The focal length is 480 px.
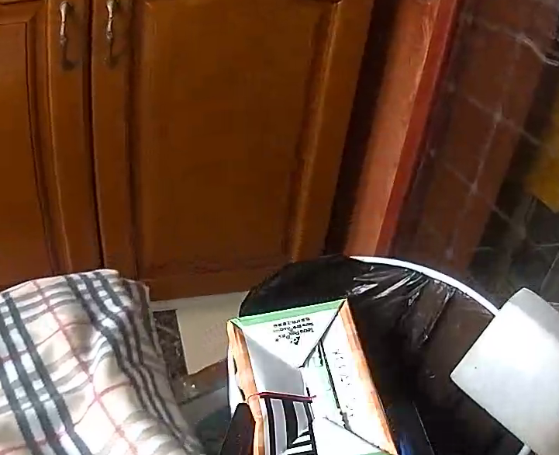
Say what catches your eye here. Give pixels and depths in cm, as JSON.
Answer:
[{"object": "checked cloth", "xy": [23, 383], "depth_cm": 25.7}, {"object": "bin", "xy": [418, 290], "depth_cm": 36.3}]

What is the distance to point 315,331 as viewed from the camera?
128 mm

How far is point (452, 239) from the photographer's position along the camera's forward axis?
0.699m

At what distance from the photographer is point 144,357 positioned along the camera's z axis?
0.998 ft

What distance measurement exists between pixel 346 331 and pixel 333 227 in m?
0.944

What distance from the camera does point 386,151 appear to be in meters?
0.855

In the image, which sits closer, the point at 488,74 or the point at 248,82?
the point at 488,74

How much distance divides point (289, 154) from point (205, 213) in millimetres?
186

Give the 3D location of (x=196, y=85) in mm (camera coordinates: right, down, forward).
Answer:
(-133, -228, 745)

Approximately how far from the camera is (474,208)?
647mm

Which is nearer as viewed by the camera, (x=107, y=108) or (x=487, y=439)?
(x=487, y=439)

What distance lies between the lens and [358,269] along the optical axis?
363mm

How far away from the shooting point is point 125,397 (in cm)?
24.4

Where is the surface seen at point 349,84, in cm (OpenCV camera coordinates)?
(11.6, -25.1, 81.5)

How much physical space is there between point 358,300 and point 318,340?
0.837 feet

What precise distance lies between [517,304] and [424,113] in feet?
1.983

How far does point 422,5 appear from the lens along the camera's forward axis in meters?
0.750

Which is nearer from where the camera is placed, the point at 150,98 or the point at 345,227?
the point at 150,98
